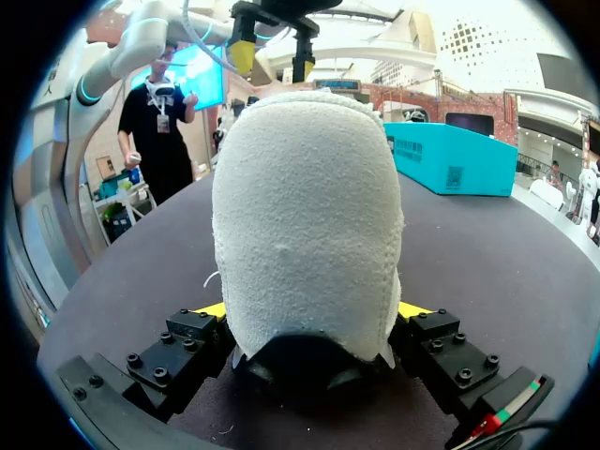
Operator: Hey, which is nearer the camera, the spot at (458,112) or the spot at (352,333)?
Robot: The spot at (352,333) is nearer.
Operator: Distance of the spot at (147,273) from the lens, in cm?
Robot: Its depth is about 16.7 centimetres.
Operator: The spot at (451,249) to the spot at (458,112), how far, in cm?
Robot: My estimate is 670.2 centimetres.
